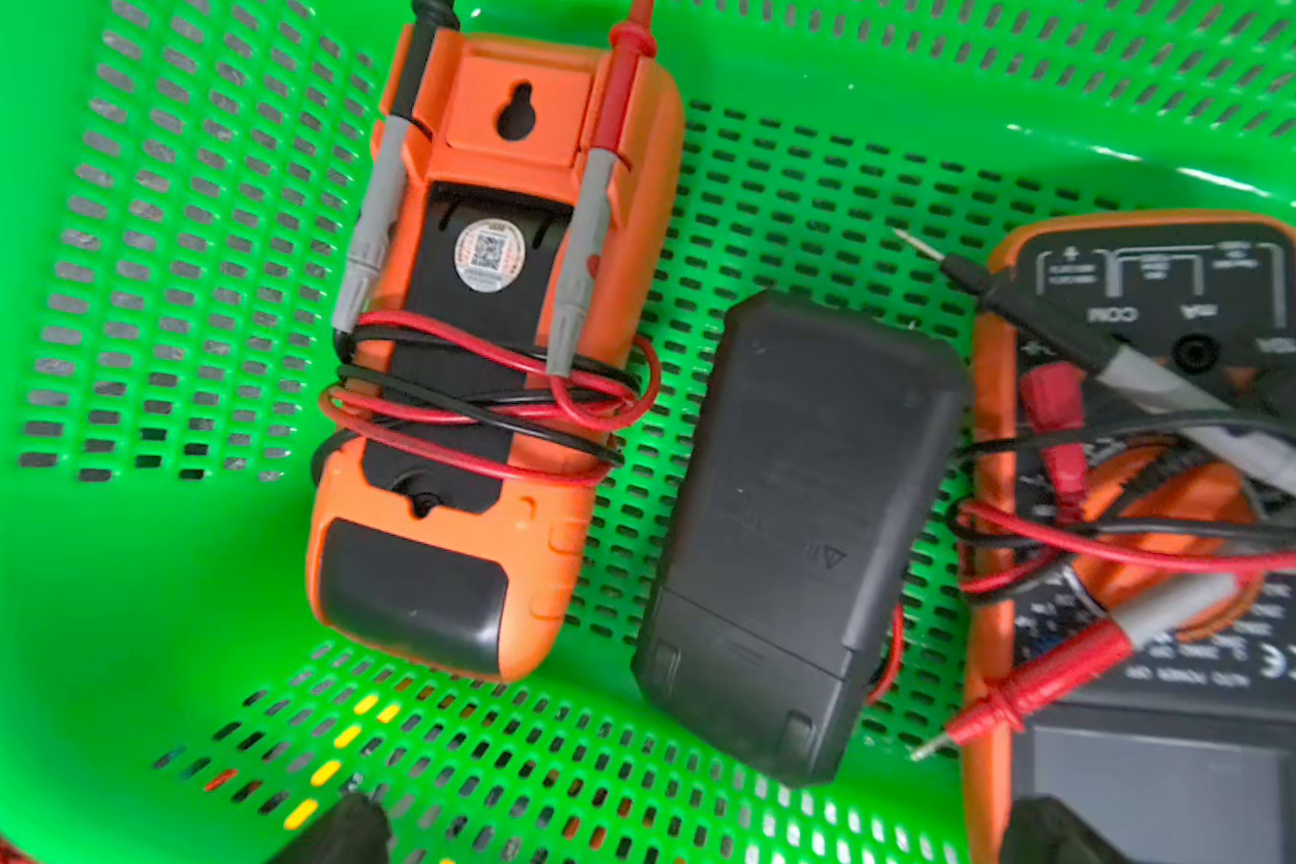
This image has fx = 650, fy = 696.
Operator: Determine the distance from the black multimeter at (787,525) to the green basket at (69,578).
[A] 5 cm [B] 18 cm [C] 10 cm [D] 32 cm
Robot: B
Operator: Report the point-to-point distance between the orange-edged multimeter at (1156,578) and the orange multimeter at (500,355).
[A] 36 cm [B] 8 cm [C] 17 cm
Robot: C
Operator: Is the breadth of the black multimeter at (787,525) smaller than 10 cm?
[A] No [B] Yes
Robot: B
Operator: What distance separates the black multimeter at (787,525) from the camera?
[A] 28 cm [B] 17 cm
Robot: B
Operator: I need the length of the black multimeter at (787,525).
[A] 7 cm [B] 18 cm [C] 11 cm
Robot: C
